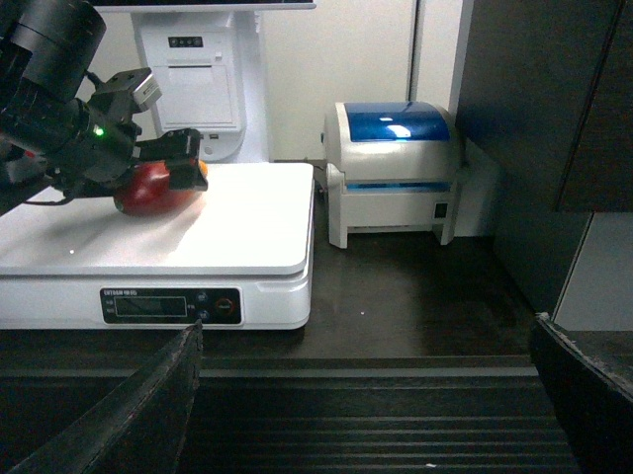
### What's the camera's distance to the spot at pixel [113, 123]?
Its depth is about 34 cm.

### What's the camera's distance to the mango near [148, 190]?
Its depth is about 41 cm.

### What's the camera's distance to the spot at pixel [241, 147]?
Its depth is about 67 cm.

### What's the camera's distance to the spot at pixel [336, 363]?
Its depth is about 38 cm.

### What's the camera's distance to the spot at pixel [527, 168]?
Its depth is about 32 cm.

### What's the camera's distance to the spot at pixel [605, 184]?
Its depth is about 27 cm.

